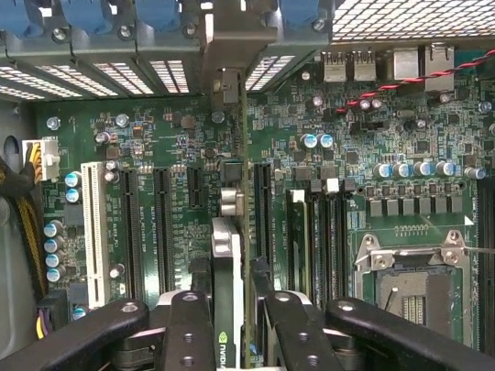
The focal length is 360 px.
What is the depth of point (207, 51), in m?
0.120
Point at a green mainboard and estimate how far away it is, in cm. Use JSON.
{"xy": [457, 137], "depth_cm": 22.8}
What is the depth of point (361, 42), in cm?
19.0
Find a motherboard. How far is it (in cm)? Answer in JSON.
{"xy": [361, 199], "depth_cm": 22.6}
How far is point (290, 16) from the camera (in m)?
0.106
